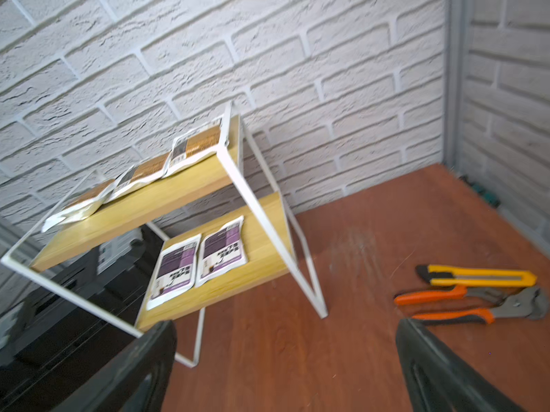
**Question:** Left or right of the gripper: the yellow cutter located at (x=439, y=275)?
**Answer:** Right.

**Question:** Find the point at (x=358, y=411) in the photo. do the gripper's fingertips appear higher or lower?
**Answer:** Higher.

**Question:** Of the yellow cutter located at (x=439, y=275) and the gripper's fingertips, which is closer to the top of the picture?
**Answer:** The yellow cutter located at (x=439, y=275).

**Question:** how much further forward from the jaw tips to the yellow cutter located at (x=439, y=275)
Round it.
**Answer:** 0.26 m.

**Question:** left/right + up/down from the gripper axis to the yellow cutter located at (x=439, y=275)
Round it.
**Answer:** Right 0.27 m, down 0.21 m.

